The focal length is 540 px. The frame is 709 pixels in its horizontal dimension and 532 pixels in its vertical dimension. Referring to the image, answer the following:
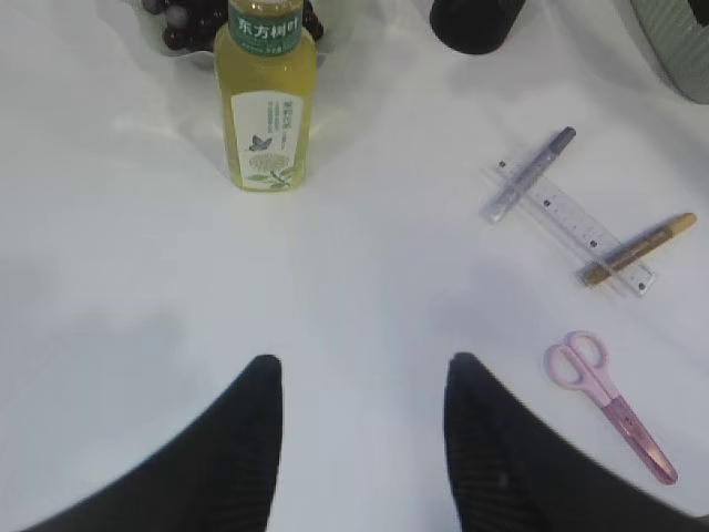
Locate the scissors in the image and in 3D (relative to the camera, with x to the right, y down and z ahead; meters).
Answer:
(604, 399), at (0.187, 0.114, 0.413)

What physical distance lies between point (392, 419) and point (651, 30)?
48.2 cm

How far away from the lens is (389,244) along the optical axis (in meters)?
0.437

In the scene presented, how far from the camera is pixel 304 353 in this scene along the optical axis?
39.3cm

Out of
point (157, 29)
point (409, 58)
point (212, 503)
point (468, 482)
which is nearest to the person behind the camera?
point (212, 503)

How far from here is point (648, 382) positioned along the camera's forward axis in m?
0.424

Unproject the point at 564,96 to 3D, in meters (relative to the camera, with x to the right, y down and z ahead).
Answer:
(0.201, -0.145, 0.528)

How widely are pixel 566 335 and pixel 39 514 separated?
38.1 cm

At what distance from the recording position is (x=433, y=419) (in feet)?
1.276

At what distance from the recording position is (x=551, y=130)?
0.509 metres

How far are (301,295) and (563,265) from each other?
218mm

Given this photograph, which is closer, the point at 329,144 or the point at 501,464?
the point at 501,464

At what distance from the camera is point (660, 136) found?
0.526m

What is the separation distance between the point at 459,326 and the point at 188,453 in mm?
356

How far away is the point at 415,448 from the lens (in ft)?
1.245

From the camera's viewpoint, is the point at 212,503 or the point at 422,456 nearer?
the point at 212,503

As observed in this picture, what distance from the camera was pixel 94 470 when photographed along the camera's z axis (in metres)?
0.346

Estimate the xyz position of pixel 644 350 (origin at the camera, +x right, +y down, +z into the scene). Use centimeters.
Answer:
(22.8, 8.1, 43.4)
